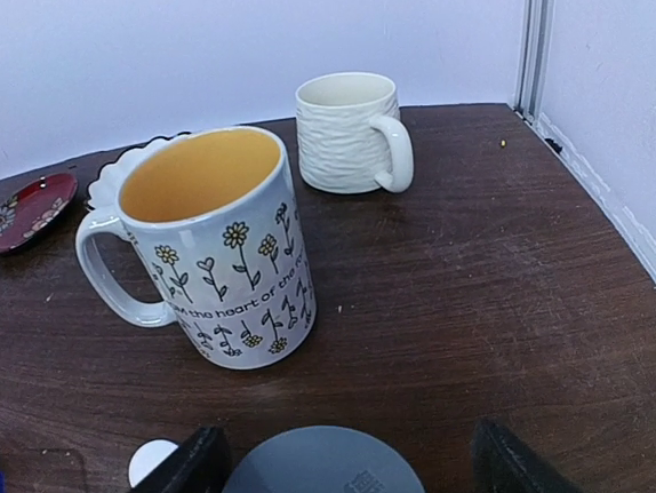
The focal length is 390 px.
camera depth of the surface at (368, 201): 0.339 m.
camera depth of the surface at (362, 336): 0.238 m.
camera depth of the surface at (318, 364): 0.227 m.
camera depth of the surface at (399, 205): 0.331 m.
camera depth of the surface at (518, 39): 0.443 m.
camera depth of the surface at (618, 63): 0.297 m.
